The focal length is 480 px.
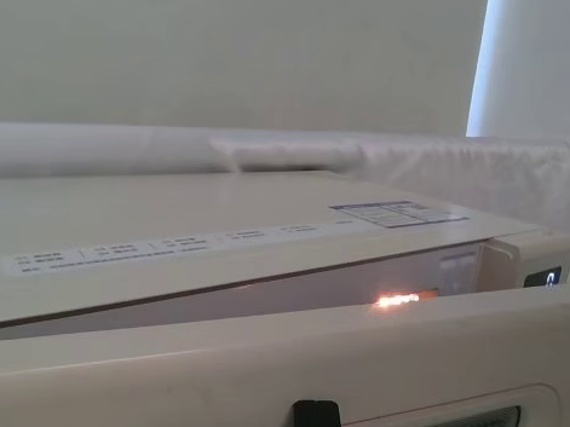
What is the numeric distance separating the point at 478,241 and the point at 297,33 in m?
0.455

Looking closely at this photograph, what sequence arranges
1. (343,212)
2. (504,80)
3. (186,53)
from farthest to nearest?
(504,80) → (186,53) → (343,212)

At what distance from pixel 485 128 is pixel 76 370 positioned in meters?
1.008

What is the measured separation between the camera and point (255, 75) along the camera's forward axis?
641 mm

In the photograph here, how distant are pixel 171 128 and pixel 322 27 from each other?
319 mm

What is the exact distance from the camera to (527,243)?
1.018 feet

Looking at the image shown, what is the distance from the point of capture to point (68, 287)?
0.186 meters

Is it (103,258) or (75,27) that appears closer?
(103,258)

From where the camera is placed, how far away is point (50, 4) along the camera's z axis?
1.606 feet

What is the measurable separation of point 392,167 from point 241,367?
1.696 ft

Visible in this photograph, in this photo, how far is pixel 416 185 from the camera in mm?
675

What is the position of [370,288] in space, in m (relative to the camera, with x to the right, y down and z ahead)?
(0.047, 0.041, 0.260)

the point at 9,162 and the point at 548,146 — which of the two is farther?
the point at 548,146

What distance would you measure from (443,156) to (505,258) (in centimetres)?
41.1

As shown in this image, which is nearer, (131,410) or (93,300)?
(131,410)

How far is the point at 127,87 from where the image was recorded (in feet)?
1.798

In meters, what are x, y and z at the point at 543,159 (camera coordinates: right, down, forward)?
(0.455, -0.096, 0.845)

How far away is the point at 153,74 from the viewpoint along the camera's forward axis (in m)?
0.562

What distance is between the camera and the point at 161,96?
1.879 feet

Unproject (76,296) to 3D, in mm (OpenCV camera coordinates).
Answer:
(-79, 32, 181)

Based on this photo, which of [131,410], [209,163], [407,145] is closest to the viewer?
[131,410]

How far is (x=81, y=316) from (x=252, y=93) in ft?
1.668

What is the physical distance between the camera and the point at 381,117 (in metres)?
0.802
